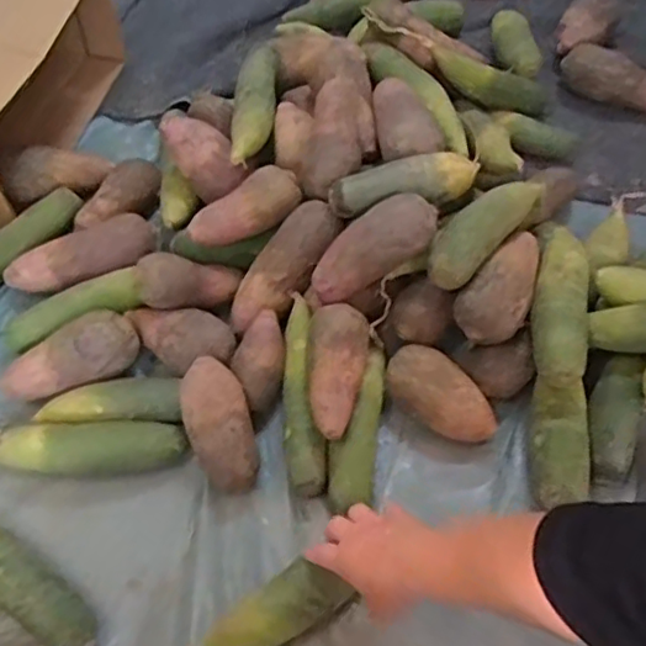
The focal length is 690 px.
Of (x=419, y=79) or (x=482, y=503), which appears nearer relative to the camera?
(x=482, y=503)

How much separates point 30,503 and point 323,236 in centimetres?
43.6

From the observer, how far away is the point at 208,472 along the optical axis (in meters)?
0.726

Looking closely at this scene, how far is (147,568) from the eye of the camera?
696 mm

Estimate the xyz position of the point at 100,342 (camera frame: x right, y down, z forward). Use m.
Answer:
(-0.240, 0.021, 0.746)

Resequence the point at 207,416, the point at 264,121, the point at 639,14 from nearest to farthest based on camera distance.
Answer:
the point at 207,416, the point at 264,121, the point at 639,14

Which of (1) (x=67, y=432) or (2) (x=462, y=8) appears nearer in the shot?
(1) (x=67, y=432)

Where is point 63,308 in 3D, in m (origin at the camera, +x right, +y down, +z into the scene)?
(-0.296, -0.016, 0.790)

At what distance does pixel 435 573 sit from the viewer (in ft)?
1.597

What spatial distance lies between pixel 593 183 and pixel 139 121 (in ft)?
2.198

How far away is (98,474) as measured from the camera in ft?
2.379

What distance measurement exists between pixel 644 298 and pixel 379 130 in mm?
379

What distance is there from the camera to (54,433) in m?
0.710

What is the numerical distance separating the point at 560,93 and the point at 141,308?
2.363ft

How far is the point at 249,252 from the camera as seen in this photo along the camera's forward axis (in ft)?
2.884

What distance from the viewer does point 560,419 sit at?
74.3 cm

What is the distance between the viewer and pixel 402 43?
0.993 meters

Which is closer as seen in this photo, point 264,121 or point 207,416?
point 207,416

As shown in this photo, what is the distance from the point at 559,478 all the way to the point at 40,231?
664 mm

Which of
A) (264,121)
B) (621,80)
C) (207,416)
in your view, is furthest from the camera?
(621,80)

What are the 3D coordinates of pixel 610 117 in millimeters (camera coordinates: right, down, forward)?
(444, -316, 1067)

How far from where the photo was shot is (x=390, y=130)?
2.753 ft

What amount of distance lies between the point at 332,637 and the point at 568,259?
485 mm
